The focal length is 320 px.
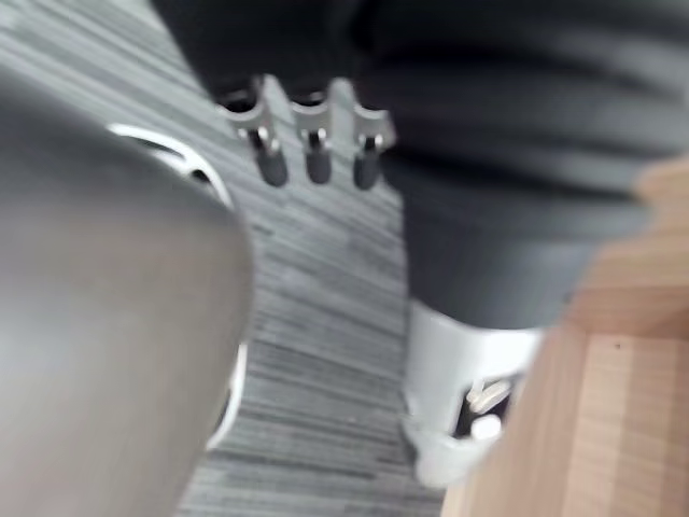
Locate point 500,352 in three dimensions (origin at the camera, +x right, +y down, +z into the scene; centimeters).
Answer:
(3.3, 2.0, 7.4)

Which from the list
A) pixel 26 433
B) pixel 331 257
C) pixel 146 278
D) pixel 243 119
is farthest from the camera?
pixel 331 257

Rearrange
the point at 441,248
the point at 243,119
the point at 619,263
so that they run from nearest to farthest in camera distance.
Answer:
the point at 441,248 < the point at 243,119 < the point at 619,263

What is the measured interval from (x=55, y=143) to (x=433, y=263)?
0.510ft

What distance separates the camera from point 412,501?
71.0 cm

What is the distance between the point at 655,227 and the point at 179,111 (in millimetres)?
758

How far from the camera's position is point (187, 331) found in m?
0.15

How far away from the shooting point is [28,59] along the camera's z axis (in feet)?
1.59

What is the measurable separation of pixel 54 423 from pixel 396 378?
0.69 m

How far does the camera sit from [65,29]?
0.51 m

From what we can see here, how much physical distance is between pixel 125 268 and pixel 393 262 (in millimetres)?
658

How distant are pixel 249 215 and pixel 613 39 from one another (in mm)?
624

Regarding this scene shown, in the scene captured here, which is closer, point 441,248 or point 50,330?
point 441,248

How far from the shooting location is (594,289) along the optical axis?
615mm

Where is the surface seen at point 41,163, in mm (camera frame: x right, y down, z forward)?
(-112, -37, 117)

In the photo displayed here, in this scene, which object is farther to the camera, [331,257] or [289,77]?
[331,257]

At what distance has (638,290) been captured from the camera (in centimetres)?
56.1

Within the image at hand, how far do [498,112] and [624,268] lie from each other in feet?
2.10

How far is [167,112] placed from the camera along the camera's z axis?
0.57 metres

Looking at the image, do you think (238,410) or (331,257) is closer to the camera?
(238,410)

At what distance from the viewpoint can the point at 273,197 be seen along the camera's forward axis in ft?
2.11

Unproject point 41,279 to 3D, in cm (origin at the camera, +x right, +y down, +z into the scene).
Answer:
(-9.5, 0.4, 10.0)

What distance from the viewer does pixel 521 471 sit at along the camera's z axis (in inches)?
30.25
